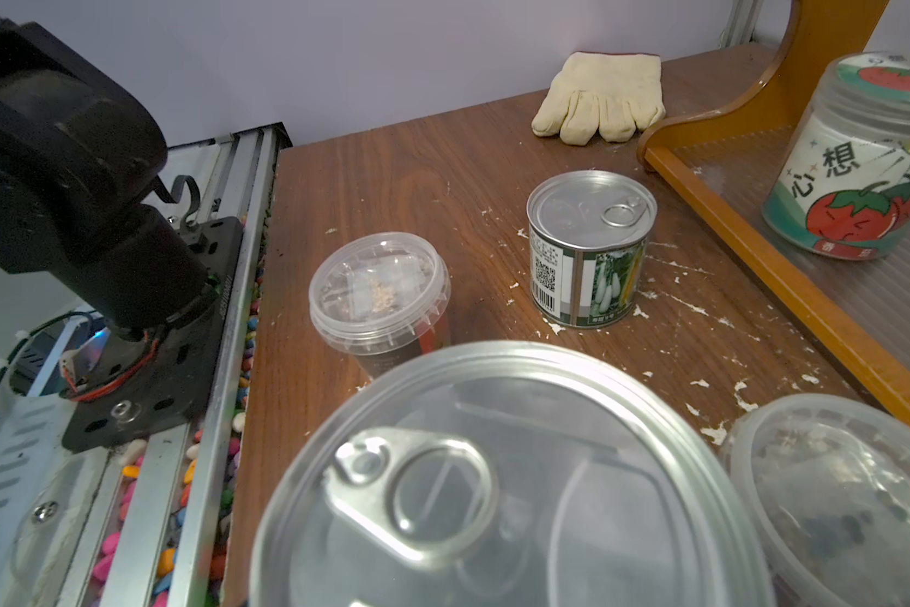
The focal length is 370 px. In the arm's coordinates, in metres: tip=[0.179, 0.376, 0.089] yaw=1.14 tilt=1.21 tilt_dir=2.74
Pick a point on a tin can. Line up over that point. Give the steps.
Tin can: pixel (591, 210)
Spot straight below the gripper: (518, 587)
Gap right in the image ≈ 0.049 m
Gap up in the image ≈ 0.160 m
Image right, in the arm's axes = (cos(yaw), sin(yaw)) = (cos(1.14), sin(1.14)) = (0.418, 0.909)
Image up, in the arm's axes = (-sin(yaw), cos(yaw)) = (-0.909, 0.418)
Move = gap right * image right + gap up * image up = 0.049 * (0.418, 0.909) + 0.160 * (-0.909, 0.418) = (-0.125, 0.111) m
Target = tip + move = (0.179, 0.376) + (-0.125, 0.111) = (0.054, 0.487) m
Length of the move = sqrt((-0.125)^2 + 0.111^2) = 0.167 m
Lined up to begin with (within 0.02 m)? 0.167 >= 0.02, so no
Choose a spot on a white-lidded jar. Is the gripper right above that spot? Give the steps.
White-lidded jar: pixel (380, 287)
Spot straight below the gripper: (518, 587)
Gap right in the image ≈ -0.065 m
Gap up in the image ≈ 0.111 m
Image right, in the arm's axes = (cos(yaw), sin(yaw)) = (cos(1.14), sin(1.14)) = (0.418, 0.909)
Image up, in the arm's axes = (-sin(yaw), cos(yaw)) = (-0.909, 0.418)
Move = gap right * image right + gap up * image up = -0.065 * (0.418, 0.909) + 0.111 * (-0.909, 0.418) = (-0.128, -0.013) m
Target = tip + move = (0.179, 0.376) + (-0.128, -0.013) = (0.051, 0.363) m
Length of the move = sqrt((-0.128)^2 + (-0.013)^2) = 0.129 m
Lined up (within 0.02 m)? 0.129 >= 0.02, so no
